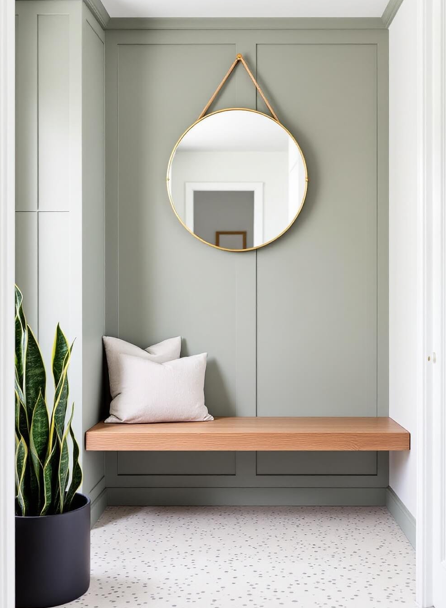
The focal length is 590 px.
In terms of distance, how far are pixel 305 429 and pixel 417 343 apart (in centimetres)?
85

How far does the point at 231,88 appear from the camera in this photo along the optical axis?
124 inches

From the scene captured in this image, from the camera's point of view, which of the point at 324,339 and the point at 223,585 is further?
the point at 324,339

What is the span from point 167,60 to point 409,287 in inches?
68.6

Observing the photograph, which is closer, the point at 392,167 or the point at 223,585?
the point at 223,585

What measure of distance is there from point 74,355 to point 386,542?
167 cm

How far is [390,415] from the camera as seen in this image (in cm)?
314

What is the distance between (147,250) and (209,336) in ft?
1.88

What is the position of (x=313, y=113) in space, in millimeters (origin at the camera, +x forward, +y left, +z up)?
(3167, -486, 1020)

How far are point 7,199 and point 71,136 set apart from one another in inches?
57.9

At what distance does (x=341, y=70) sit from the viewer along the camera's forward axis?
3.16 metres

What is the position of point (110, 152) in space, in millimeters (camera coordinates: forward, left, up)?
(3185, 607, 817)

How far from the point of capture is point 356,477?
3.19 meters

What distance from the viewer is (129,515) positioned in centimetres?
306

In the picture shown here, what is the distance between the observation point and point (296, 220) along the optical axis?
318 cm

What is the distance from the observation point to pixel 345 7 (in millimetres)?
3011

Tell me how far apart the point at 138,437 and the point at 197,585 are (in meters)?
0.74

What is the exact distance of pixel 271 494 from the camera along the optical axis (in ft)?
10.5

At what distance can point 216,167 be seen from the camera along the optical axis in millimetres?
3149

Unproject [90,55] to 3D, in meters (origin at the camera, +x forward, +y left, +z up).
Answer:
(2.90, 0.65, 1.22)
